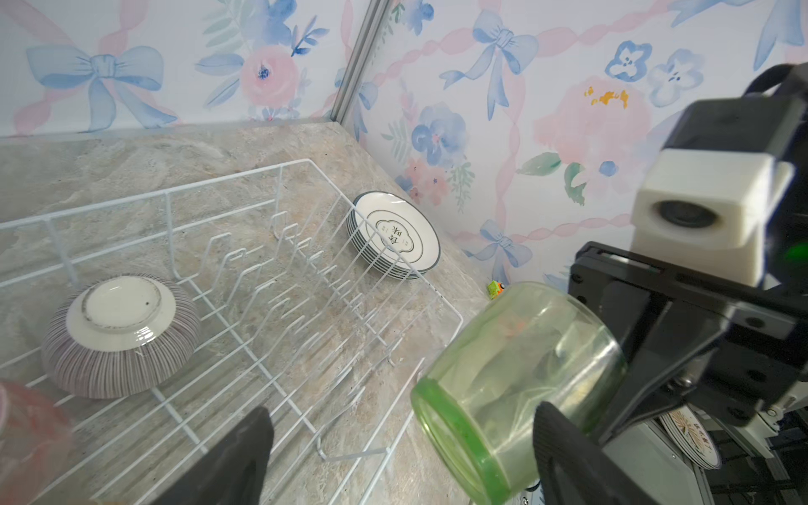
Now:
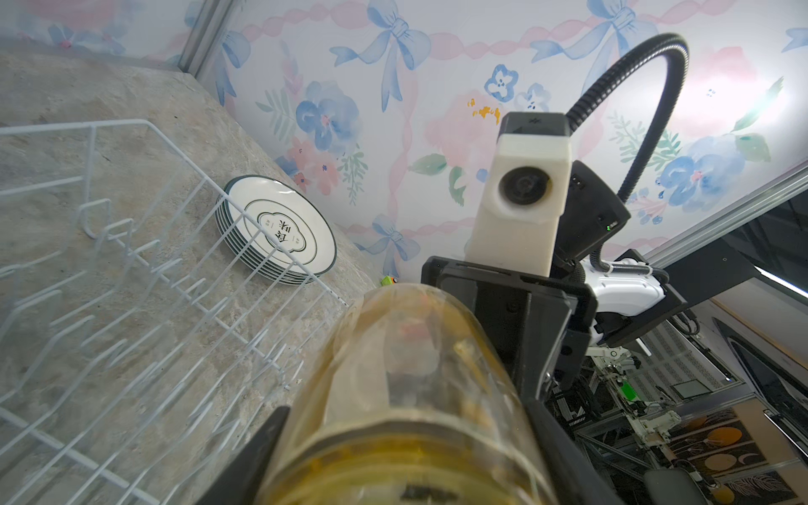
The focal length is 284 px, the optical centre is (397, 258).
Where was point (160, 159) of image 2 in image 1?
[315, 184]
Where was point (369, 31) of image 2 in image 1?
[475, 50]
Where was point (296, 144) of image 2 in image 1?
[411, 164]
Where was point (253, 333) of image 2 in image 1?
[367, 313]
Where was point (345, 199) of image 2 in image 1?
[454, 208]
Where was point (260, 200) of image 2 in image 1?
[379, 210]
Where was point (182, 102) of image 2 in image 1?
[331, 143]
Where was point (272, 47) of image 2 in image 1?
[394, 87]
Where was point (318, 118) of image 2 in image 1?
[430, 138]
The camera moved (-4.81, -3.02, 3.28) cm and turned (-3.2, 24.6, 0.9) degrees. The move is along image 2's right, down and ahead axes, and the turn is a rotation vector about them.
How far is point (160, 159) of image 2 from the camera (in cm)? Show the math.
In image 1: (315, 184)
Lens distortion: small
Without the rotation = (315, 184) rotated by (3.2, -24.6, -0.9) degrees = (147, 147)
Disparity in x = 147 - 160 = -13 px
Pixels from centre = 147 - 397 = -250 px
Depth = (focal length * move right - pixels from centre * move ahead) / disparity = (284 * (-4.81) - (-250) * 3.28) / (-13) = (-1366.04 - (-820)) / (-13) = -546.04 / (-13) = 42.0 cm
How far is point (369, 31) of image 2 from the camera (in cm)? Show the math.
In image 1: (475, 50)
Lens distortion: small, but non-square pixels can throw off triangulation
Estimated depth ≈ 57.1 cm
